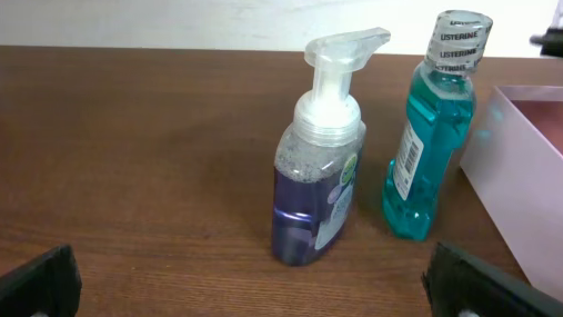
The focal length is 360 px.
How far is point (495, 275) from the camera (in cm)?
7.3
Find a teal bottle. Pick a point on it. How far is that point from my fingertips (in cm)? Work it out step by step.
Where the fingertips would meet: pixel (253, 263), depth ≈ 9.5 cm
Teal bottle: pixel (441, 93), depth ≈ 23.3 cm
Ahead = object depth - fingertip depth = 23.3 - 9.5 = 13.8 cm
Right of the fingertips ≈ 12.0 cm
Down from the fingertips ≈ -6.1 cm
Total distance = √(ahead² + right² + down²) = √(13.8² + 12.0² + (-6.1)²) = 19.3 cm
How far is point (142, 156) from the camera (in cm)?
38.5
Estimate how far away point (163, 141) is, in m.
0.41
